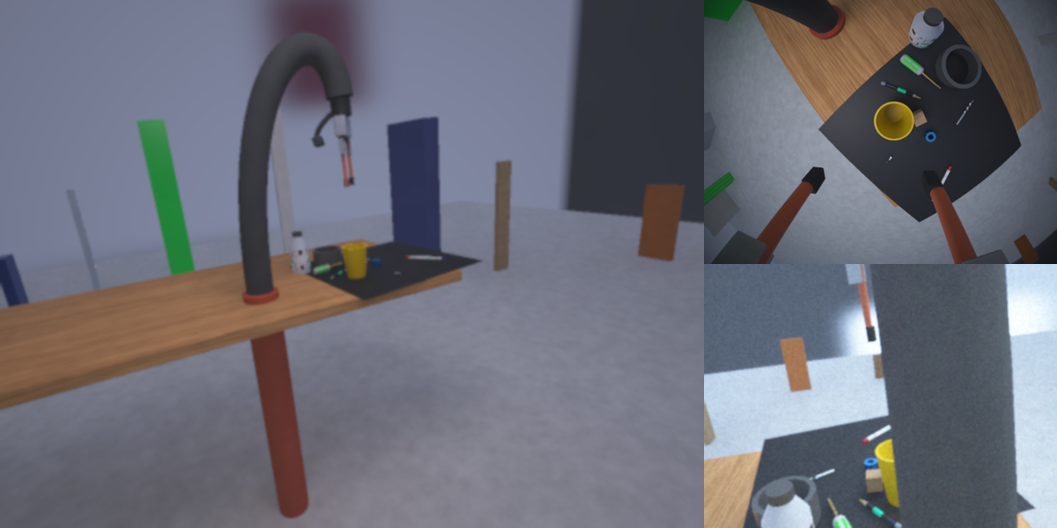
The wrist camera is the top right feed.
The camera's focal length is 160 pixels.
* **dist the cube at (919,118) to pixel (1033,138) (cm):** 151.2
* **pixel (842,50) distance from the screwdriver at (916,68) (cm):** 17.1
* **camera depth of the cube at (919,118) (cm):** 33.2
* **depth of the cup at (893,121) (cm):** 36.1
